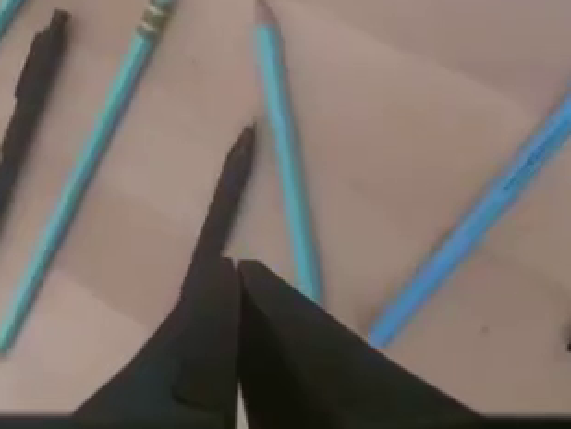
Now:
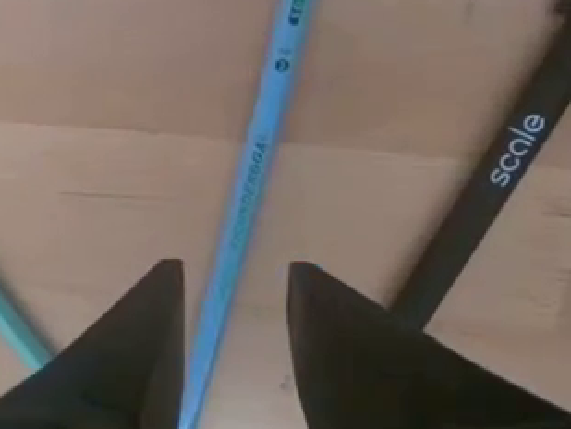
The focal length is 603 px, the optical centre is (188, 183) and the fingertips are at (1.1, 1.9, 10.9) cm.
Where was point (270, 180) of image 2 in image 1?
[557, 153]
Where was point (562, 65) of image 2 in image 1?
out of view
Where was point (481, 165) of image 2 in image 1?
out of view
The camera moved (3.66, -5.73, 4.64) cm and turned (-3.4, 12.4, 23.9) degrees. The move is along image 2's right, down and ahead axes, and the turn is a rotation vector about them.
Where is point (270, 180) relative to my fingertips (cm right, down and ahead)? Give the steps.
Same point in image 1: (557, 153)
Lens distortion: small
With the camera's turn undone = (557, 153) rotated by (3.4, -12.4, -23.9) degrees = (357, 13)
Disparity in y = 13 - 180 = -167 px
Pixels from centre = 13 - 183 = -170 px
Depth = (focal length × move down - pixels from centre × move ahead) / disparity = (603 × (-5.73) - (-170) × 4.64) / (-167) = (-3455.19 - (-788.8)) / (-167) = -2666.39 / (-167) = 16.0 cm
Right of the camera = (x - centre x) × depth / focal length = (270 - 188) × 16.0 / 603 = 2.2 cm
Down from the camera = (y - centre y) × depth / focal length = (180 - 183) × 16.0 / 603 = -0.1 cm
Offset = (right, down, depth) - fingertips = (2.2, -0.1, 16.0) - (1.1, 1.9, 10.9) = (1.1, -2.0, 5.1) cm
Would the fingertips close on that exact spot? no
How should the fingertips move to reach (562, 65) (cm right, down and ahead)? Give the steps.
Same point in image 1: out of view, so can't triangulate
Depth by eye ≈ 13.6 cm
Right of the camera = (x - centre x) × depth / focal length = (562 - 188) × 13.6 / 603 = 8.4 cm
Down from the camera = (y - centre y) × depth / focal length = (65 - 183) × 13.6 / 603 = -2.7 cm
Offset = (right, down, depth) - fingertips = (8.4, -2.7, 13.6) - (1.1, 1.9, 10.9) = (7.3, -4.6, 2.7) cm
Would the fingertips close on that exact spot? no
